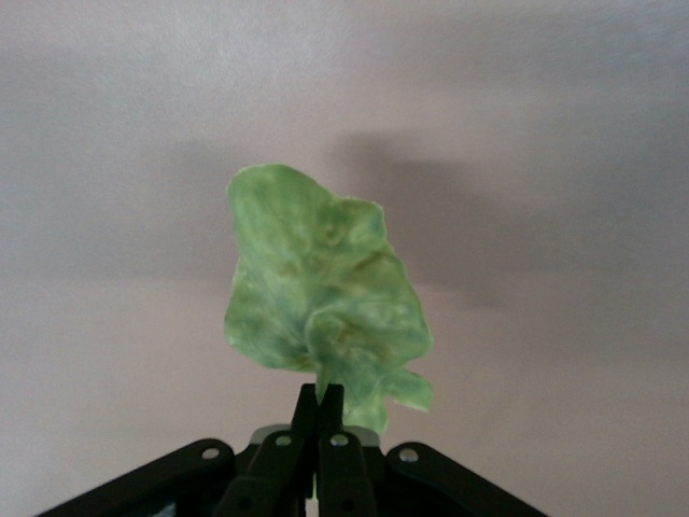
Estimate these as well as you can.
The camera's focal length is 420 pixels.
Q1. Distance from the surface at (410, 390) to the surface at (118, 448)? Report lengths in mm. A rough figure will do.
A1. 339 mm

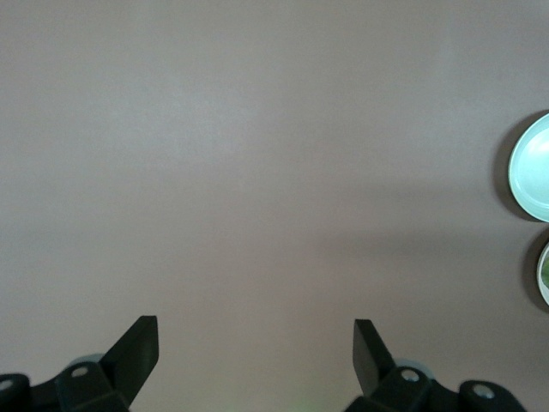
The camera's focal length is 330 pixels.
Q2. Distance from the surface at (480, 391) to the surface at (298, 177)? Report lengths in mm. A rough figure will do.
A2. 522 mm

